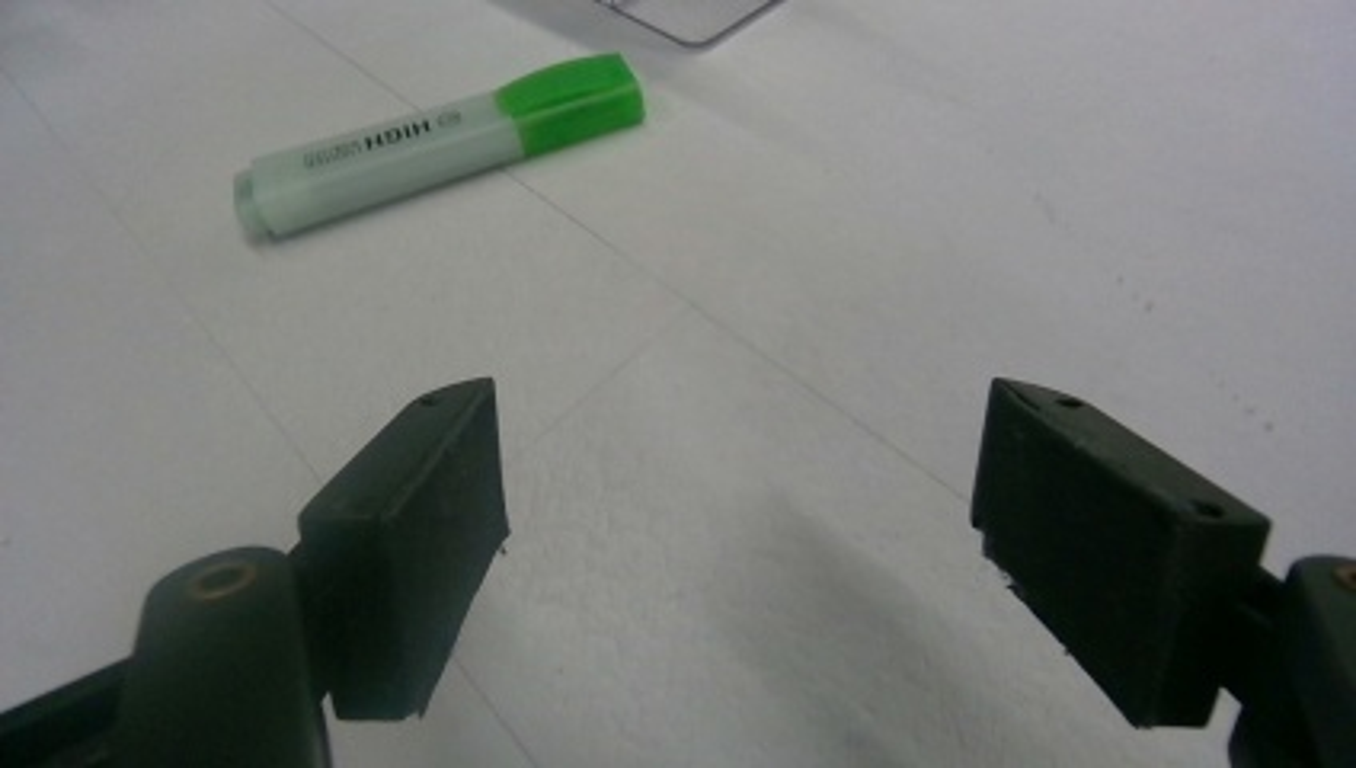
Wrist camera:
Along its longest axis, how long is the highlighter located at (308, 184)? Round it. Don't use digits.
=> twelve centimetres
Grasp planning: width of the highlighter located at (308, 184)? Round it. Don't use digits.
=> two centimetres
